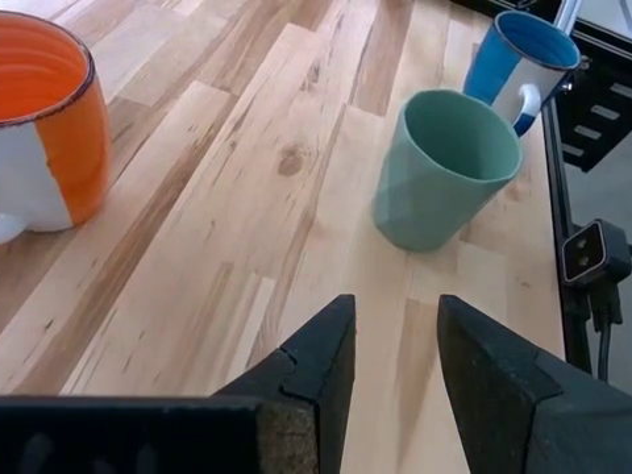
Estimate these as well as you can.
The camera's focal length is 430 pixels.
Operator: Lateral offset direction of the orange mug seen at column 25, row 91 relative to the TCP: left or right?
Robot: left
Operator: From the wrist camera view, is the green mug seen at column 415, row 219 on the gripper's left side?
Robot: no
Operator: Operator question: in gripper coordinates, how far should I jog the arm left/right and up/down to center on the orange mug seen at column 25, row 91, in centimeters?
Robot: left 21.4 centimeters, up 5.3 centimeters
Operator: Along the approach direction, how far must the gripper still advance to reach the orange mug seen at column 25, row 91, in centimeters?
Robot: approximately 17.1 centimeters
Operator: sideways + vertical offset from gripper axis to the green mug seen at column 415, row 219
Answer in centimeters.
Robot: right 2.6 centimeters, down 3.5 centimeters
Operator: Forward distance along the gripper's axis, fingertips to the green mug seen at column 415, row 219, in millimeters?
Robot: approximately 197 millimeters
